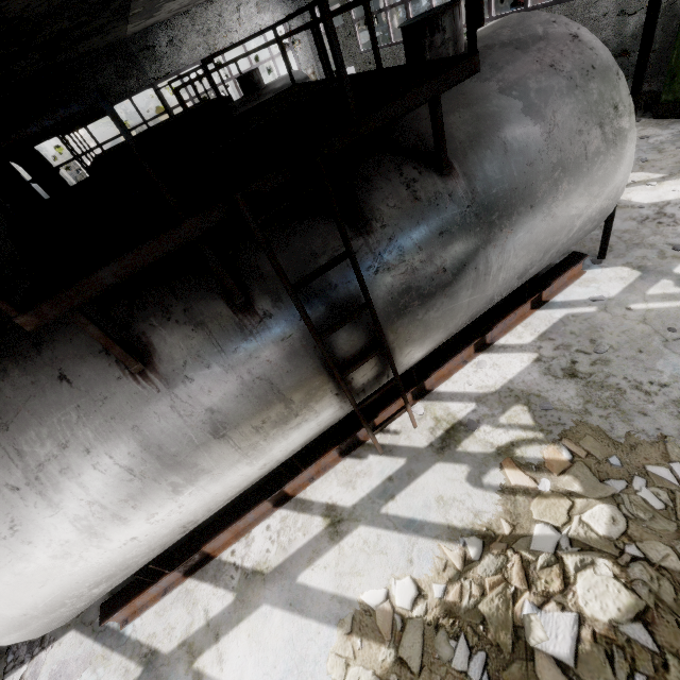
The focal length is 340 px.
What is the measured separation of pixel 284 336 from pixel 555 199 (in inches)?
141

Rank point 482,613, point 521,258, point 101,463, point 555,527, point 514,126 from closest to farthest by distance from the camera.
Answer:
point 101,463 < point 482,613 < point 555,527 < point 514,126 < point 521,258

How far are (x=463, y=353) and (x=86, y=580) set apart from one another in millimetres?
5421

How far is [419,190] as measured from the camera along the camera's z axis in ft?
11.5

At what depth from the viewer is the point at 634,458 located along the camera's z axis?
387 centimetres

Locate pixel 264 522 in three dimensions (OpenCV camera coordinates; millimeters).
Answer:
(-1088, 2609, 4867)

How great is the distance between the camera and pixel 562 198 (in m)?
4.09

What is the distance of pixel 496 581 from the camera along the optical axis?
10.9 ft

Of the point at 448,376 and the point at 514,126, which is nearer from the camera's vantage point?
the point at 514,126

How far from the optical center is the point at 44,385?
9.45 feet

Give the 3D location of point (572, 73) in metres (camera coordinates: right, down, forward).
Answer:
(2.65, -3.04, 3.88)

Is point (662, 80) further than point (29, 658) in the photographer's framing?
Yes

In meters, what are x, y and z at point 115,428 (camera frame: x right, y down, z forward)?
(-1.95, 0.77, 2.96)

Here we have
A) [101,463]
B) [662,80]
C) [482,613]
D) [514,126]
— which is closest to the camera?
[101,463]

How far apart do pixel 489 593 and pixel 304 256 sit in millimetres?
3686

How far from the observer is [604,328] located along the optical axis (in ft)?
16.8

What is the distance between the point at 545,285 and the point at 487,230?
2532 millimetres

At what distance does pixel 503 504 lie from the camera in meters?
4.00

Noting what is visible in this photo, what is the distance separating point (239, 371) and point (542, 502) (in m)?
3.65

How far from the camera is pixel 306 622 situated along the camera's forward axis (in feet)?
12.8

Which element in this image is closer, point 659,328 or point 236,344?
point 236,344

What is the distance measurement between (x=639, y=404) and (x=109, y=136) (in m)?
45.8

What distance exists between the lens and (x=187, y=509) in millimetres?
3580
